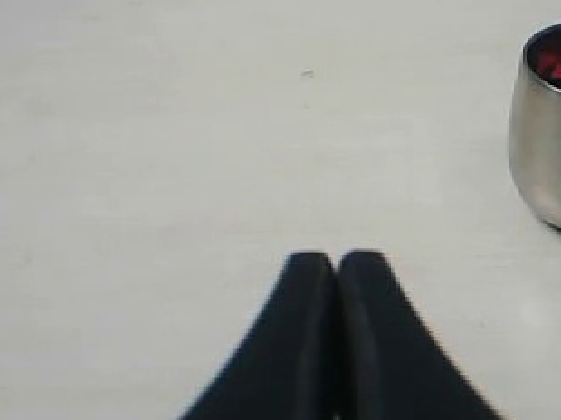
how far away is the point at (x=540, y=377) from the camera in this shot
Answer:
35.4 cm.
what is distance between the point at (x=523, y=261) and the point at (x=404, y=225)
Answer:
5.9 cm.
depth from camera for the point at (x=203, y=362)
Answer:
37.7 cm.
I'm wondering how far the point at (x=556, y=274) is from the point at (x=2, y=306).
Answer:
24.5 cm.
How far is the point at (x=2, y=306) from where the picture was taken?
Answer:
41.2 cm.
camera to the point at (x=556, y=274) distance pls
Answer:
39.6 cm.
